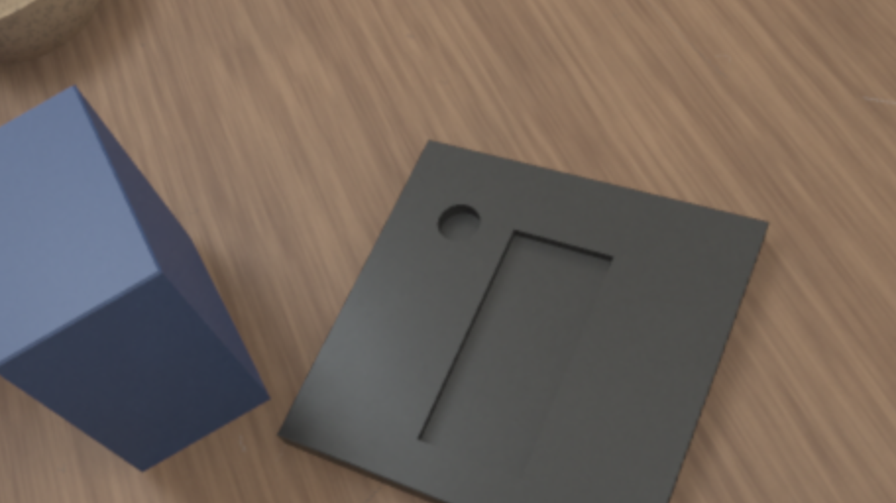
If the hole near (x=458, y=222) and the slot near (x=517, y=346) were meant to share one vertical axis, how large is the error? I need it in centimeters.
5.5 cm
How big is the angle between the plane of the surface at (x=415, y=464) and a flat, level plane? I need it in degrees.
0 degrees
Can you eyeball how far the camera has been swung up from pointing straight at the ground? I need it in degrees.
32 degrees
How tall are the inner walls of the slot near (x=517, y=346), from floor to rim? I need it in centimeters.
0.4 cm
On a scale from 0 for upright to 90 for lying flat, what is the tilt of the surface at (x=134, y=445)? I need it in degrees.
0 degrees
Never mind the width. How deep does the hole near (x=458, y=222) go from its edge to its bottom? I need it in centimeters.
0.6 cm
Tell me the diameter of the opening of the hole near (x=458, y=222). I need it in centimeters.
1.6 cm
